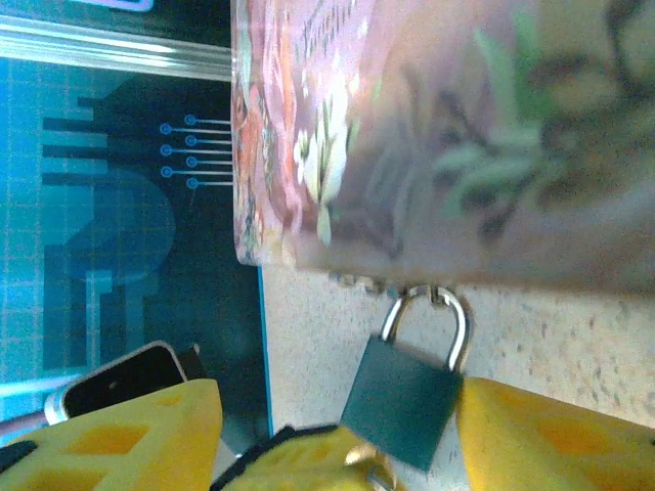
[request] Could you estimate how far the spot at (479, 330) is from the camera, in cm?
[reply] 16.2 cm
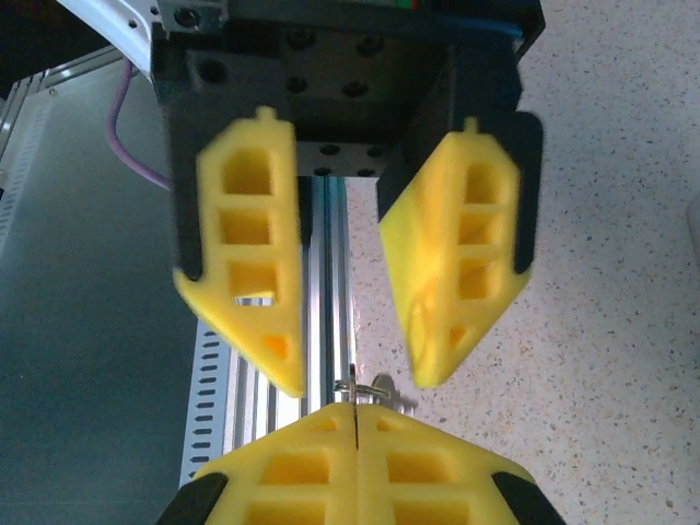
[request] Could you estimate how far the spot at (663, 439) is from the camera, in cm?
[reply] 26.2 cm
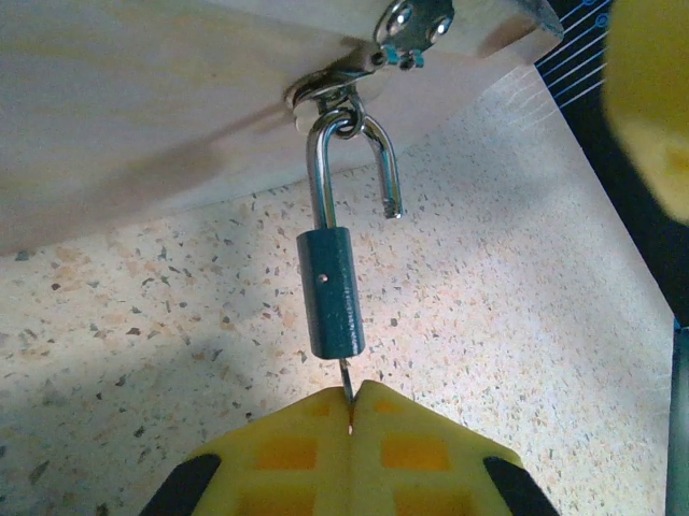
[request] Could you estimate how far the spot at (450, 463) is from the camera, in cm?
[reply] 6.3 cm
